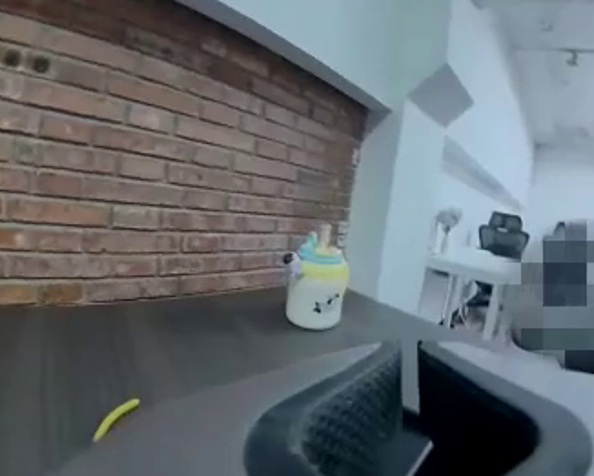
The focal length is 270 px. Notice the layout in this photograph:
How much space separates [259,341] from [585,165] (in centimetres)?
552.1

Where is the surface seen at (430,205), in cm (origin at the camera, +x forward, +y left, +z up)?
(119.6, -62.8, 15.4)

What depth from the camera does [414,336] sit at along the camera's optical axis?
0.553 metres

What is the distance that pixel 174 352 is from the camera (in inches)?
17.45

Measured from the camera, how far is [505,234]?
1.951 m

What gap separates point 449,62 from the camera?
79.3 centimetres

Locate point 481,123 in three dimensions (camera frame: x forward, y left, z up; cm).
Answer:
(164.2, -135.2, 89.0)

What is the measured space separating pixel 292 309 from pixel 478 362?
0.516 m

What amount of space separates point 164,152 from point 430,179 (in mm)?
1056

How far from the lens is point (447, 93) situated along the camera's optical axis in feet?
3.059

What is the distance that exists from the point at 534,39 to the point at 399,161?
8.390ft

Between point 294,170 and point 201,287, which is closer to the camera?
point 201,287

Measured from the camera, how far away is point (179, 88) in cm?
65.9

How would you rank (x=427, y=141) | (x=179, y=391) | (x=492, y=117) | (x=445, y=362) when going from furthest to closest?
1. (x=492, y=117)
2. (x=427, y=141)
3. (x=179, y=391)
4. (x=445, y=362)

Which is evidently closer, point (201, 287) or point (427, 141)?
point (201, 287)

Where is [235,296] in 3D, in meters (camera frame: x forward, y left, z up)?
(0.699, 0.149, -0.140)

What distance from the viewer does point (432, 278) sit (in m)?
1.734

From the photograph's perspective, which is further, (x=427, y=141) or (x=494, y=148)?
(x=494, y=148)

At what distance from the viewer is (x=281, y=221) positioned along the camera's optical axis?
0.943 m

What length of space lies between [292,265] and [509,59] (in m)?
3.220

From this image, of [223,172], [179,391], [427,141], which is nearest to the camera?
[179,391]

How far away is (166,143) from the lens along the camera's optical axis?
0.681 m

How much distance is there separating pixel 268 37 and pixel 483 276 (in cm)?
149.7
